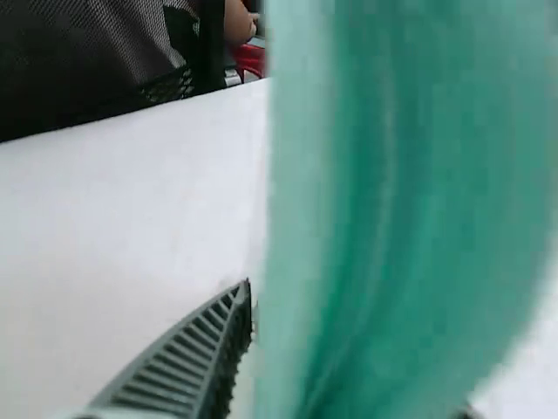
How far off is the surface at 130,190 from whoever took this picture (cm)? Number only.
31.1

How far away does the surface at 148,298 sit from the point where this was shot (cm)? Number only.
25.0

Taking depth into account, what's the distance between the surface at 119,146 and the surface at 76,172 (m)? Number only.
0.042

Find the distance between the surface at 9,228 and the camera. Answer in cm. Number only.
29.4

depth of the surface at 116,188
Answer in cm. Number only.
31.4

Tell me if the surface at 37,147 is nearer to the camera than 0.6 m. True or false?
True.

